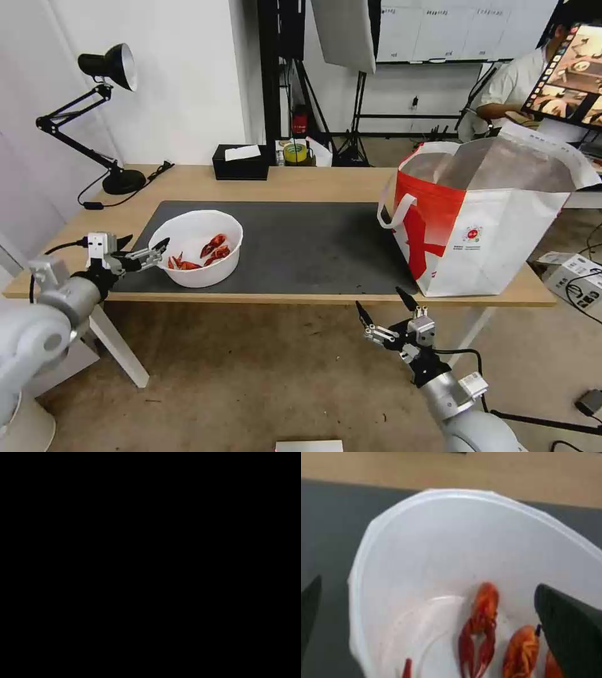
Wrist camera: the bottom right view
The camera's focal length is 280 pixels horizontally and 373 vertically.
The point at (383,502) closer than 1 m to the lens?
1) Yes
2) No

1

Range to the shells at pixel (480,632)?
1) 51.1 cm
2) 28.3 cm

2

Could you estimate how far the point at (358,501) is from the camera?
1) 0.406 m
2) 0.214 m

1

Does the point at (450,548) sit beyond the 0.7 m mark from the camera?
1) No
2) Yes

1

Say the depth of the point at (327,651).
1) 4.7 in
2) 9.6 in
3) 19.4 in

2

